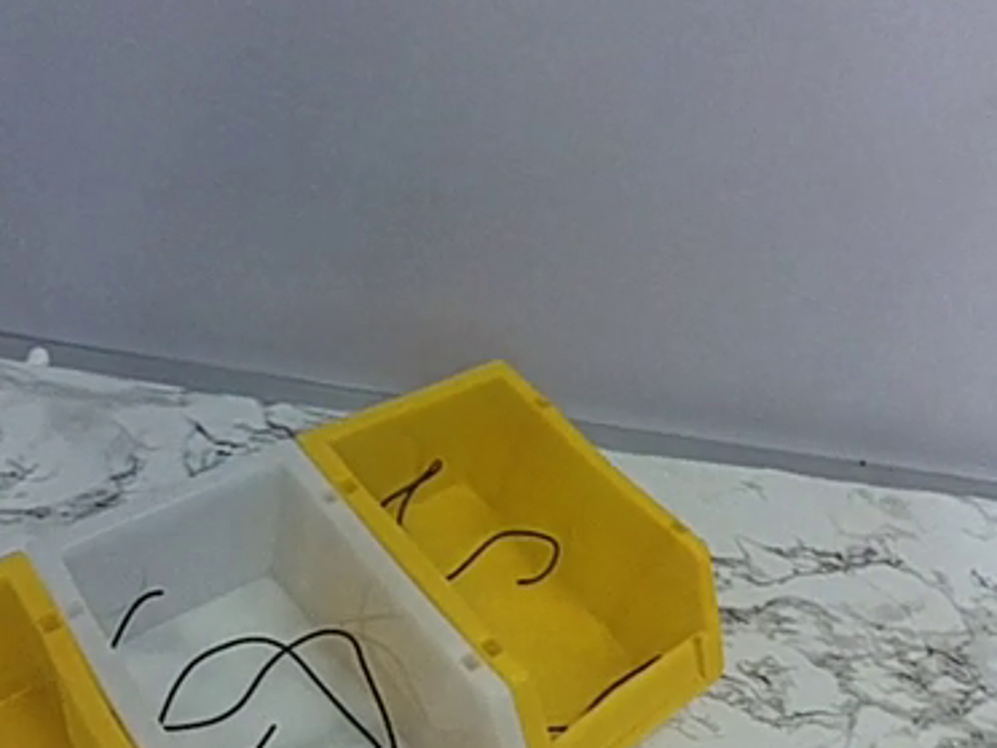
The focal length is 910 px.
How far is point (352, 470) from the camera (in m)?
0.387
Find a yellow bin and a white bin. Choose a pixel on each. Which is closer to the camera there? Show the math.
Yellow bin: at (564, 575), depth ≈ 44.5 cm
White bin: at (253, 553), depth ≈ 38.1 cm
Compare the depths: 38.1 < 44.5
Closer to the camera: white bin
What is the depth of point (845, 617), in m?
0.488
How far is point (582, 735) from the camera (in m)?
0.341
